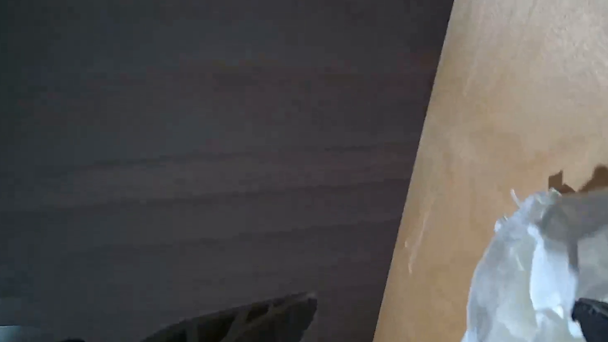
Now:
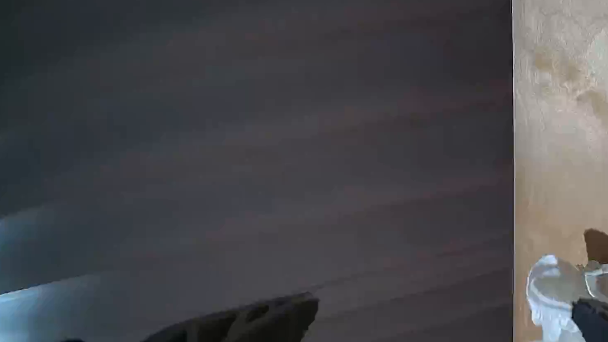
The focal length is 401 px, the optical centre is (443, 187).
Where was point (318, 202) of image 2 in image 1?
[161, 46]
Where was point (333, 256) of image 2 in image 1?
[177, 125]
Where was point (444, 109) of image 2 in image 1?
out of view
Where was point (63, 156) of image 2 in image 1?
out of view
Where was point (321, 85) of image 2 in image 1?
out of view
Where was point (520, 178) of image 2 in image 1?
[460, 34]
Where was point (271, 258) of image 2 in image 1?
[93, 113]
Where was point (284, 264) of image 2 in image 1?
[110, 124]
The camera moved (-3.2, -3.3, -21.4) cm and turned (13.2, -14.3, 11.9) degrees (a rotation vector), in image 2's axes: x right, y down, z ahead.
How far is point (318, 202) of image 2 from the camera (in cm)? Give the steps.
Match in image 1: (161, 46)
Lens distortion: too large to triangulate
Depth ≈ 101.7 cm
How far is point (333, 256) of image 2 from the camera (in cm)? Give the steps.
Match in image 1: (177, 125)
Lens distortion: too large to triangulate
Depth ≈ 112.1 cm
